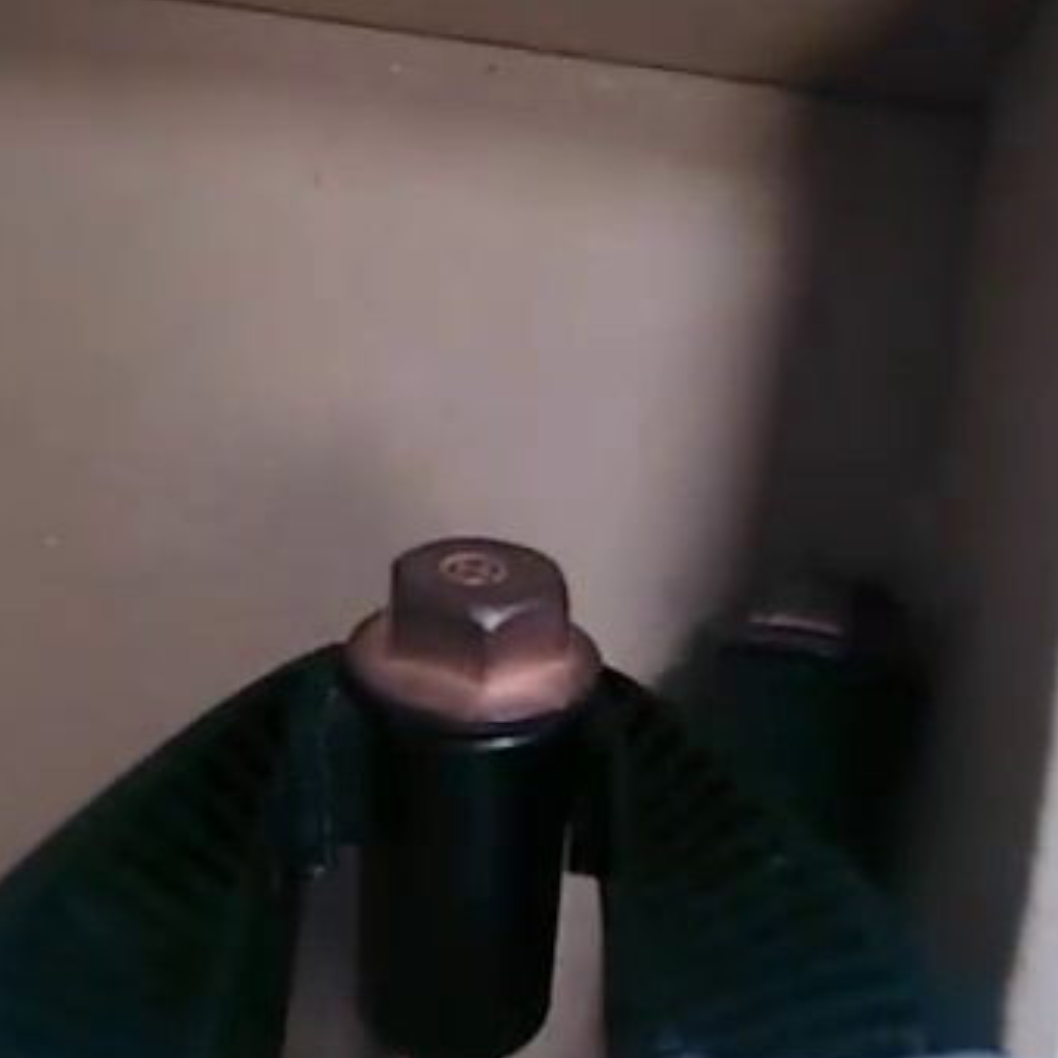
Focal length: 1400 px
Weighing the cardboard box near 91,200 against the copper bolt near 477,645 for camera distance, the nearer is the copper bolt.
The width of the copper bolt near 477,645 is 2.0 centimetres.
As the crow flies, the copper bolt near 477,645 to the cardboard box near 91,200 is 9.7 centimetres.
